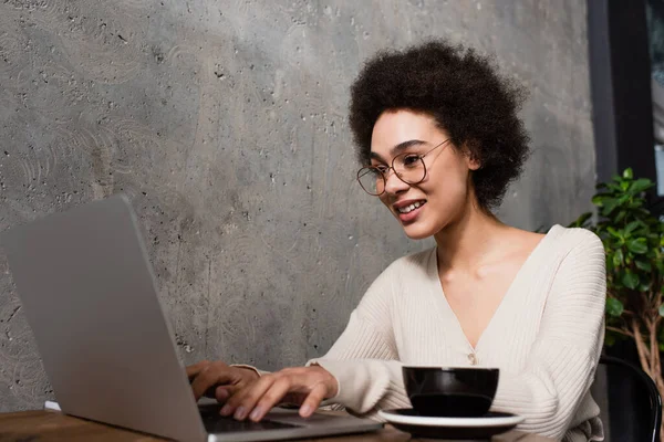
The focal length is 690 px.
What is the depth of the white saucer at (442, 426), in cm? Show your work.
Opposite edges: (379, 415), (522, 420)
Real size ≈ 14.9 cm
Apparent size = √((522 - 379)² + (420 - 415)²) = 143 px
Distance from the camera = focal length × real size / apparent size = 690 × 14.9 / 143 = 71.9 cm
